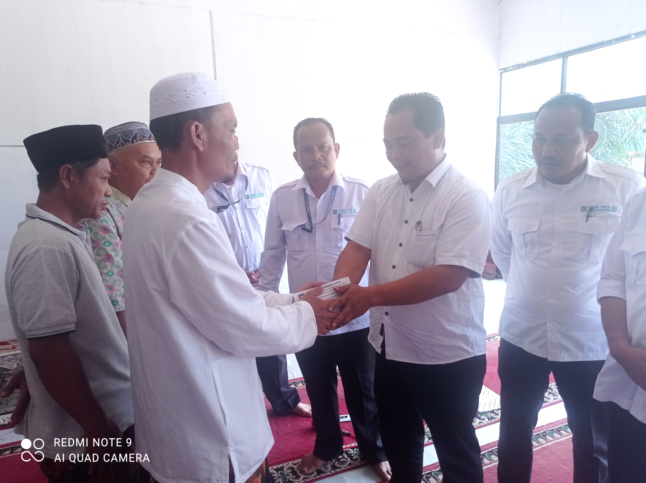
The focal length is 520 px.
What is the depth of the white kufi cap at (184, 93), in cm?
129.0
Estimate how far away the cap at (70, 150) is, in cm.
134.0
